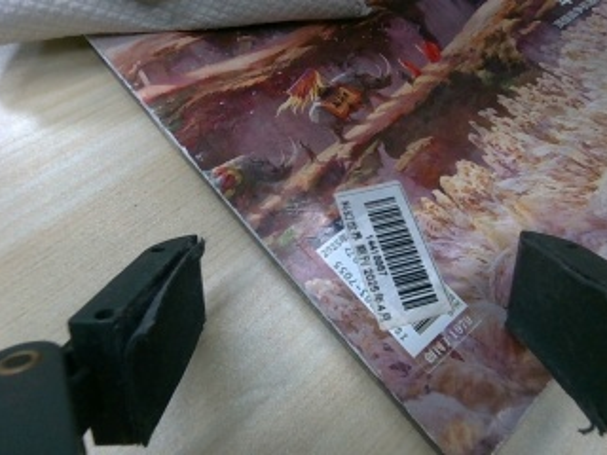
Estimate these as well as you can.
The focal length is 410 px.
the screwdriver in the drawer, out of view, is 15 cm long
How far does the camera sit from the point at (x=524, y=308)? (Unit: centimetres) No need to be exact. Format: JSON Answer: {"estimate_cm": 8}
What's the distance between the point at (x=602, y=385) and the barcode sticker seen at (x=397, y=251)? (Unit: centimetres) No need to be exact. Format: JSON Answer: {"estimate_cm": 5}
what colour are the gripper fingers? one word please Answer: black
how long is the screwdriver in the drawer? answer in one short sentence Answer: the screwdriver in the drawer is 15 cm long.
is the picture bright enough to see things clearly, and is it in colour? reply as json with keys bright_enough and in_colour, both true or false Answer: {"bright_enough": true, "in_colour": true}
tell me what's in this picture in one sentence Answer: a black gripper is over a glossy illustrated magazine with overlapping barcode stickers, lying on a pale wood-look surface with a whitish textured cloth at the top.
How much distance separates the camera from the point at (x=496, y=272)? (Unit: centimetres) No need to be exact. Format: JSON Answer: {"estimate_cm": 10}
